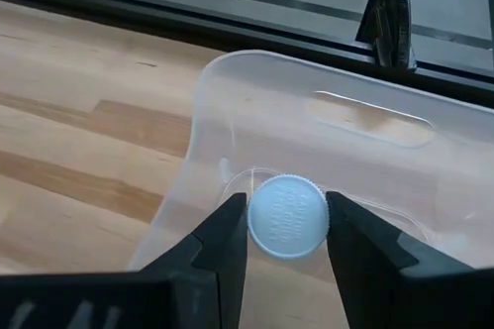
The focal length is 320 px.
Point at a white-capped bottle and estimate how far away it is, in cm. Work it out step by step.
Position in the image: (288, 216)
Endpoints: (288, 174), (288, 259)
Apparent size = 259 - 174 = 85 px
Real size: about 2.6 cm
Distance from the camera = focal length * real size / apparent size = 320 * 2.6 / 85 = 9.8 cm
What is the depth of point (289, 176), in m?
0.103
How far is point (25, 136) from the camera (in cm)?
19.9
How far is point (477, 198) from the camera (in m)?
0.193
